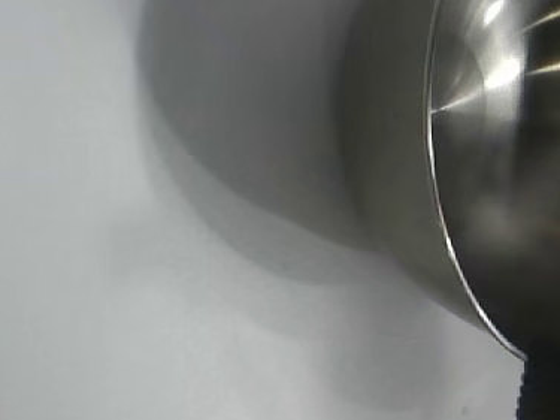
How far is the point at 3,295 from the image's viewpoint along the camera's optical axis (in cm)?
26.7

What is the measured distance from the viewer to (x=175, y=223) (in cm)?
30.1

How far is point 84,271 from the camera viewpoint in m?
0.284

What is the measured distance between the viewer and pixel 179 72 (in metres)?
0.291

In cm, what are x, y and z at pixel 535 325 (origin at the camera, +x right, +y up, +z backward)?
(9.7, -4.4, -29.6)

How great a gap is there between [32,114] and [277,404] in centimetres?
16.6

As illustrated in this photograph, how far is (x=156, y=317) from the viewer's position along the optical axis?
0.997ft

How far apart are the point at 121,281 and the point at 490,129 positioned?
0.588ft

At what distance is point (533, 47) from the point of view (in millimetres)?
341

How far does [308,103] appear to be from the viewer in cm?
32.2

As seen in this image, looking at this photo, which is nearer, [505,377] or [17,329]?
[17,329]

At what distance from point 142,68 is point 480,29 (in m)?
0.150

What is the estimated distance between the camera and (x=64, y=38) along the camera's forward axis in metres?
0.266

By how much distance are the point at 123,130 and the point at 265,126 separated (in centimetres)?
6.2

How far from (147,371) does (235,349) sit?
1.58 inches

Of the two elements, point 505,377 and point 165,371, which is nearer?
point 165,371

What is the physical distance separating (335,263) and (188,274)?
2.81 inches

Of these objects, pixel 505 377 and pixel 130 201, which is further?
pixel 505 377

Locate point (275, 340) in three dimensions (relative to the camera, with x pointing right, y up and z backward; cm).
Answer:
(-0.2, -5.7, -33.7)

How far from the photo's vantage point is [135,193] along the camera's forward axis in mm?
289

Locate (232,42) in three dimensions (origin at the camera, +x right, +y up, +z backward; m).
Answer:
(-0.019, 0.065, -0.297)
